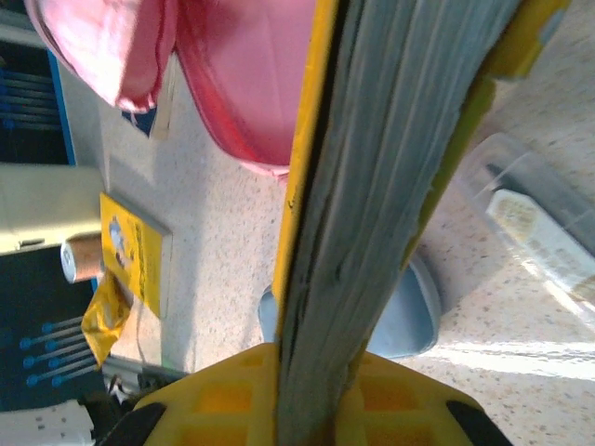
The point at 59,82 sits 77.8 cm from the camera.
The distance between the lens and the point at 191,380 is 7.1 cm.
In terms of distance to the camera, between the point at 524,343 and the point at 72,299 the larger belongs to the point at 72,299.
